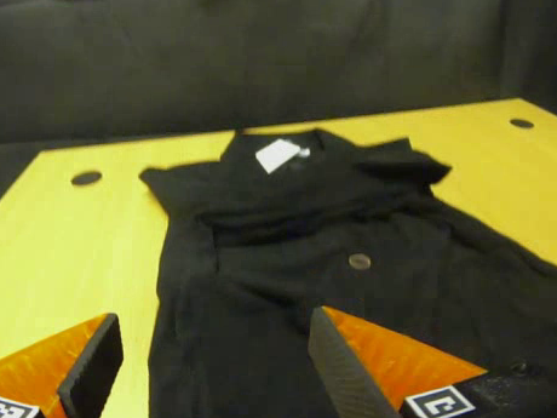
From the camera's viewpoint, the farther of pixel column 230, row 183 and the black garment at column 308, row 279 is pixel column 230, row 183.
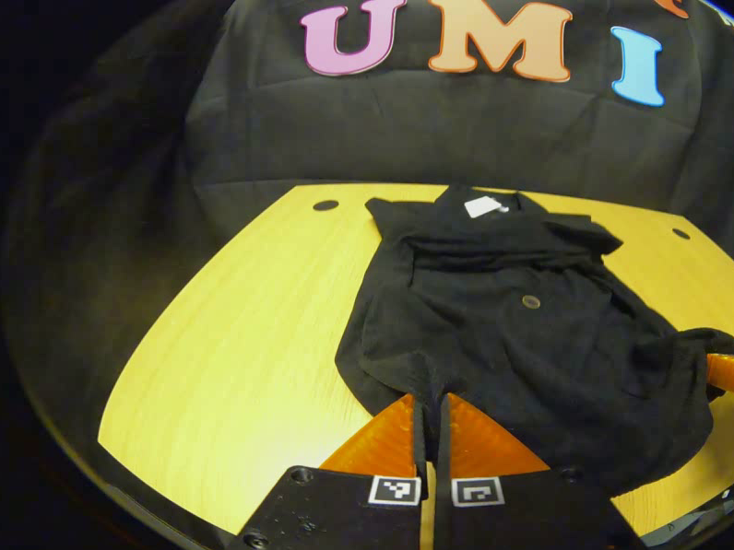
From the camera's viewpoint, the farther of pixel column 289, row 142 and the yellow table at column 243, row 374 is pixel column 289, row 142.
